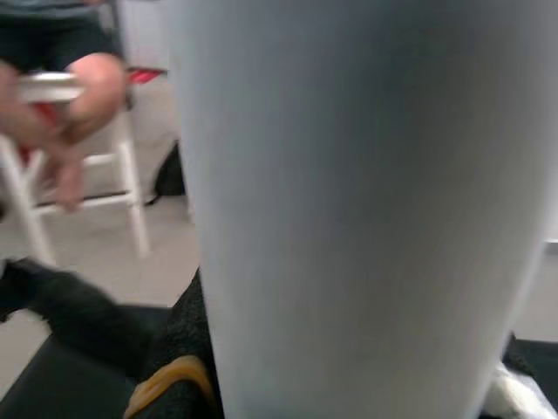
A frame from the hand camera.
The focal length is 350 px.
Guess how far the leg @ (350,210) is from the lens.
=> 1.9 inches.
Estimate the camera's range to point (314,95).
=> 1.7 inches.
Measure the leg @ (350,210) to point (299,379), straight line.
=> 1.3 inches.
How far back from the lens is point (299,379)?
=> 2.4 inches.
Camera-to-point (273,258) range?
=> 2.1 inches.
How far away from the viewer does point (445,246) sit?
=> 1.9 inches.
